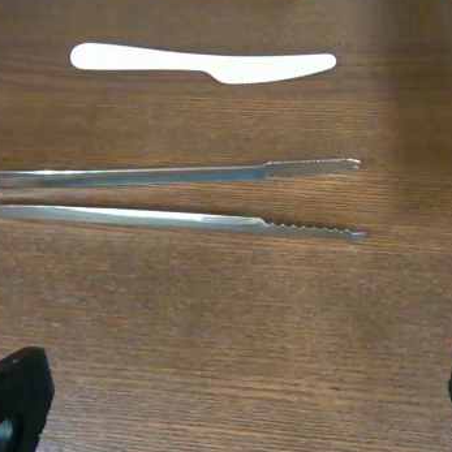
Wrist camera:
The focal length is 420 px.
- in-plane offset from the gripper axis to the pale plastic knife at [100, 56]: left: 10.4 cm, up: 4.5 cm
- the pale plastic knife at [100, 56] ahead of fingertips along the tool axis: 23.4 cm
